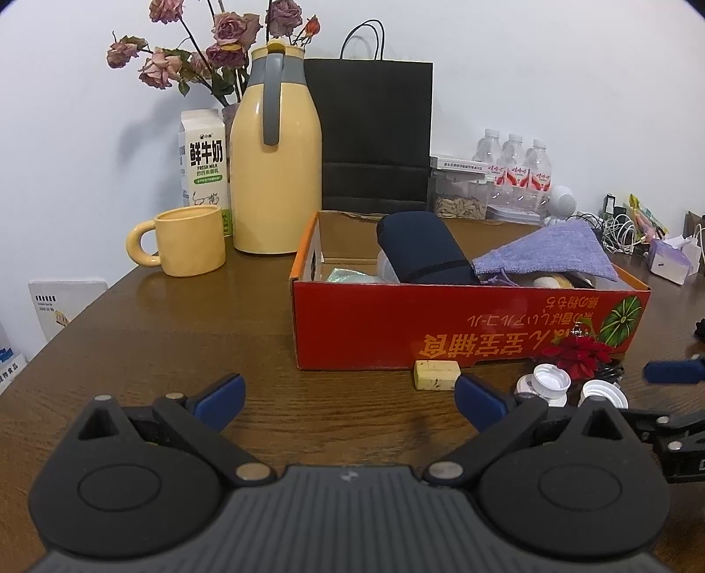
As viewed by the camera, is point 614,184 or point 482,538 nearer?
point 482,538

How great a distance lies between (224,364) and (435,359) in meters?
0.157

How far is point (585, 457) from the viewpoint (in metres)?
0.052

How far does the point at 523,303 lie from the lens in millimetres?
208

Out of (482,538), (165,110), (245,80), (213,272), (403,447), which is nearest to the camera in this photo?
(482,538)

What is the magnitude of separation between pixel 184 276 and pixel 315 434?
0.978 feet

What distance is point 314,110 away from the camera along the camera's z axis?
0.422 metres

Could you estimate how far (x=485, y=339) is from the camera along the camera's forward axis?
221 mm

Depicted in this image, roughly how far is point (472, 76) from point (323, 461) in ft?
2.437

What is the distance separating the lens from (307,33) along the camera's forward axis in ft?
1.173

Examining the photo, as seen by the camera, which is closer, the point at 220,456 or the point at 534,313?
the point at 220,456

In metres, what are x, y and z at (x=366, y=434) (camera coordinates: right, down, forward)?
(0.009, 0.081, 0.180)

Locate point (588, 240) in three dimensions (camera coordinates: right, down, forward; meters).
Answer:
(0.233, -0.053, 0.259)

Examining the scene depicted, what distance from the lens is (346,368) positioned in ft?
0.753

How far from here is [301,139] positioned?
1.334 ft

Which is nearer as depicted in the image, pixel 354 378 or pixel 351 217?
pixel 354 378

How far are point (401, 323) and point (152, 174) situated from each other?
709 mm

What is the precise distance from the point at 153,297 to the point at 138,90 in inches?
23.07

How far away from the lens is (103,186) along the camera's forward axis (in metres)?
0.624

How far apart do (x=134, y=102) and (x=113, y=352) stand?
0.662 metres

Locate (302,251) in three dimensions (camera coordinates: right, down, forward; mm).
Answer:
(-36, -33, 248)

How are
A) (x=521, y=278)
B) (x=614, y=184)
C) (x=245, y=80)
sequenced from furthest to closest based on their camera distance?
(x=614, y=184), (x=245, y=80), (x=521, y=278)

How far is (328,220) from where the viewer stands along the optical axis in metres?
0.404
